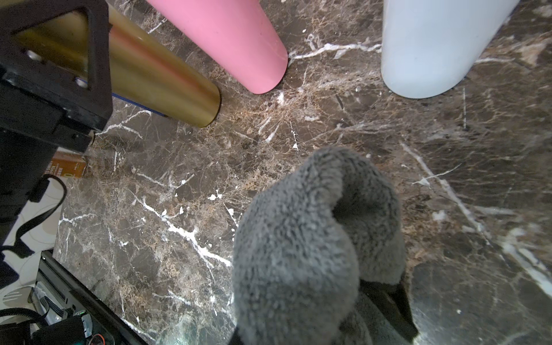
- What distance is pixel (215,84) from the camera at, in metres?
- It's 0.281 m away.
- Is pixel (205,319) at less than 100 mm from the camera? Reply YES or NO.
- NO
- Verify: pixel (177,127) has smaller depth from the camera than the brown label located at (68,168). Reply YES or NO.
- YES
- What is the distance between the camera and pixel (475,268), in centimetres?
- It's roughly 13.8 cm from the lens.
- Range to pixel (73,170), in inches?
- 16.7 in.
